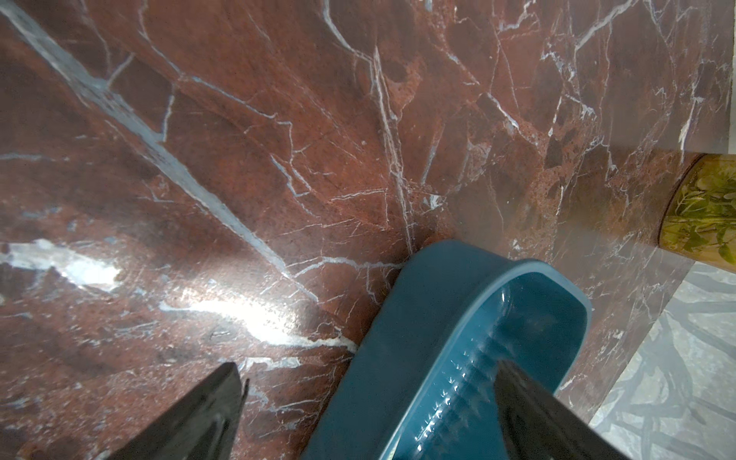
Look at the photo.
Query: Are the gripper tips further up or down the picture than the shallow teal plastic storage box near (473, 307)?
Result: down
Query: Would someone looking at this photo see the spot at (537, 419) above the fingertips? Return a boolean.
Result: false
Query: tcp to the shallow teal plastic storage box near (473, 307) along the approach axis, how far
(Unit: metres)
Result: 0.036 meters
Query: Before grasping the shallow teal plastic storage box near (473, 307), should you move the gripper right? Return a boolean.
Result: true
